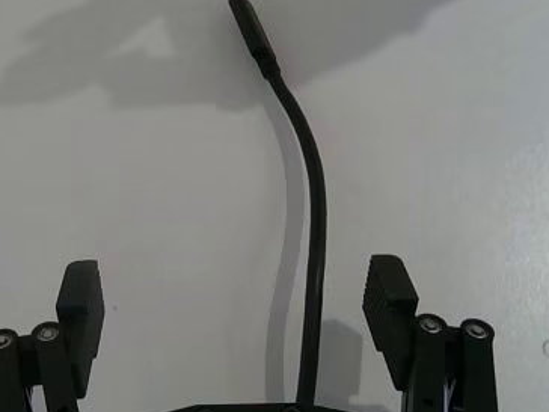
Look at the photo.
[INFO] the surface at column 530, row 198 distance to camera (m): 0.218
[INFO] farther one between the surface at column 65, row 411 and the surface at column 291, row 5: surface at column 291, row 5
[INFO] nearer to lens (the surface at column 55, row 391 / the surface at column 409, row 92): surface at column 55, row 391
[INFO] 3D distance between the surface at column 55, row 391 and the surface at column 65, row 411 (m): 0.006
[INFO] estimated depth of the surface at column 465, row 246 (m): 0.214
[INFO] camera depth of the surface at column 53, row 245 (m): 0.239
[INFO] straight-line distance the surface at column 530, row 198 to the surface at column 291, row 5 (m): 0.128
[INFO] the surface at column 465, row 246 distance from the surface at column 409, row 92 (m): 0.066
